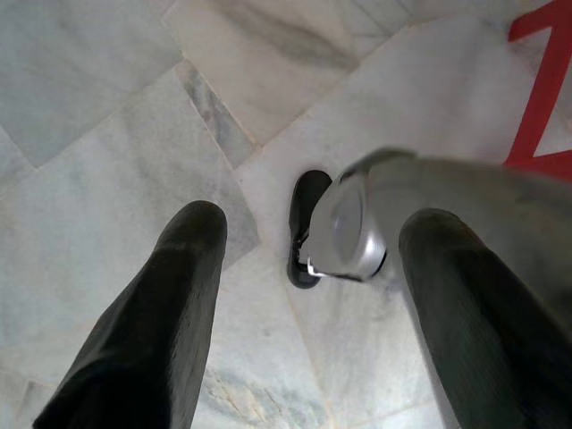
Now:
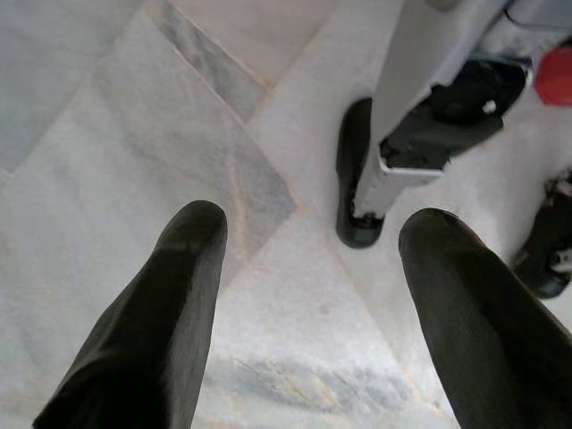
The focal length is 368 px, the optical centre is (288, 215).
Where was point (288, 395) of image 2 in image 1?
[221, 402]
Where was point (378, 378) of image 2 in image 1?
[301, 401]
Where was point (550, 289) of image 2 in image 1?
hidden
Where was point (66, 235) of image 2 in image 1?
[66, 228]
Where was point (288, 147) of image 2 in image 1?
[263, 194]
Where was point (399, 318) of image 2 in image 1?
[327, 351]
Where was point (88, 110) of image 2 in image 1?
[112, 133]
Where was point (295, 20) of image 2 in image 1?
[288, 101]
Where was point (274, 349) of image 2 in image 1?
[218, 359]
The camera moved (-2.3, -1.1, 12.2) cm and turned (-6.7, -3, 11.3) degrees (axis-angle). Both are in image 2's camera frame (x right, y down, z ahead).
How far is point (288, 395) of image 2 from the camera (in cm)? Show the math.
Same point in image 1: (221, 402)
Lens distortion: small
With the camera's turn undone = (221, 402) rotated by (6.7, 3, -11.3) degrees = (275, 357)
Disparity in y = 357 − 395 = -38 px
Pixels from centre = 357 − 215 = 142 px
Depth = (focal length × move down − pixels from centre × move ahead) ÷ disparity = (368 × (-1.1) − 142 × 12.2) ÷ (-38) = (-404.8 − 1732.4) ÷ (-38) = -2137.2 ÷ (-38) = 56.2 cm
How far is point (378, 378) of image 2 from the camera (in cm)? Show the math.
Same point in image 1: (301, 401)
Lens distortion: small
With the camera's turn undone = (301, 401) rotated by (6.7, 3, -11.3) degrees = (350, 343)
Disparity in y = 343 − 378 = -35 px
Pixels from centre = 343 − 215 = 128 px
Depth = (focal length × move down − pixels from centre × move ahead) ÷ disparity = (368 × (-1.1) − 128 × 12.2) ÷ (-35) = (-404.8 − 1561.6) ÷ (-35) = -1966.4 ÷ (-35) = 56.2 cm
